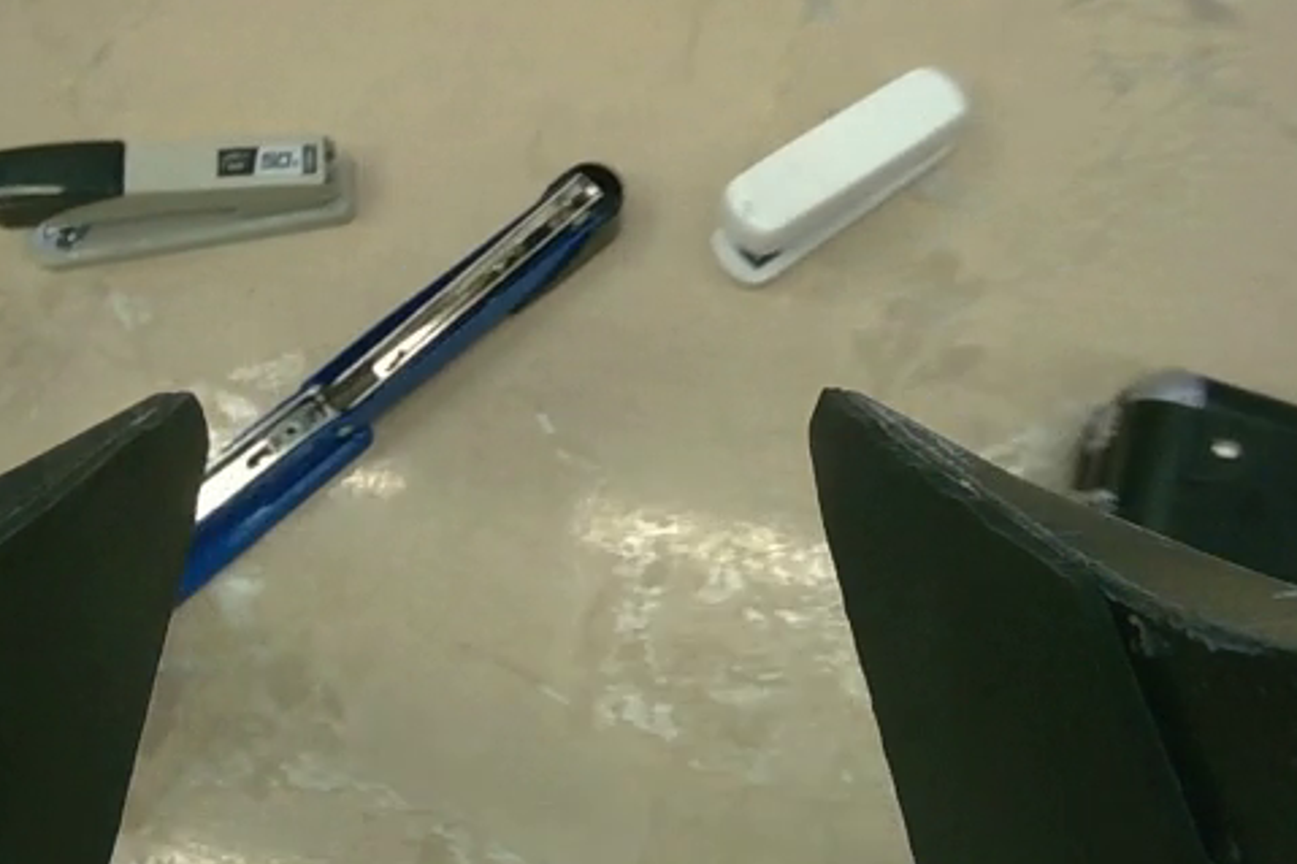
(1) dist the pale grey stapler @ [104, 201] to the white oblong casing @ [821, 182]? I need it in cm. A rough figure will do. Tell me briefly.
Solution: They're about 28 centimetres apart.
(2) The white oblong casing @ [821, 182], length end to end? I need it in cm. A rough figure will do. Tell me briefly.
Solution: Probably 11 centimetres.
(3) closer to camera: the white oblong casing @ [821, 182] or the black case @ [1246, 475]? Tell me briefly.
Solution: Going with the black case.
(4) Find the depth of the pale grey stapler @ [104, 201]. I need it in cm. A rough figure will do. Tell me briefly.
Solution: Estimated at 43 centimetres.
